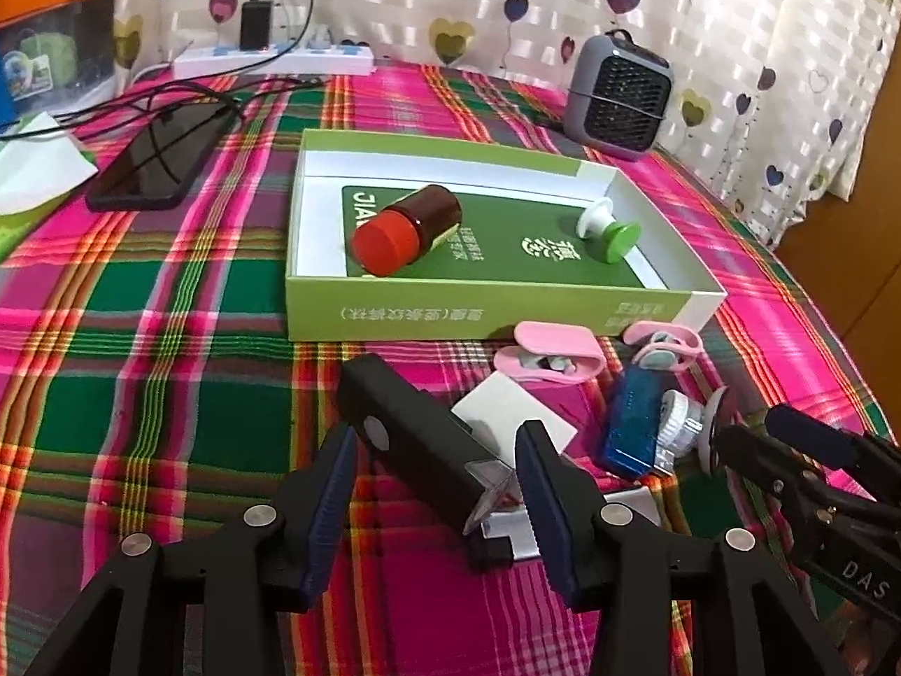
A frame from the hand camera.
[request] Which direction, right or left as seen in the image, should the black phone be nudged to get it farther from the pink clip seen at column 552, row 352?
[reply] left
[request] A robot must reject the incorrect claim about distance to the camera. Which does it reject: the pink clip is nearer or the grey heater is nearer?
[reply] the grey heater is nearer
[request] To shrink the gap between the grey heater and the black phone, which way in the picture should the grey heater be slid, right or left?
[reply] left
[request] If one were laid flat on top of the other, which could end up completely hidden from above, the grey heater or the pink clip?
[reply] the pink clip
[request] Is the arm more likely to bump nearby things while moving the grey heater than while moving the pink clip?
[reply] yes
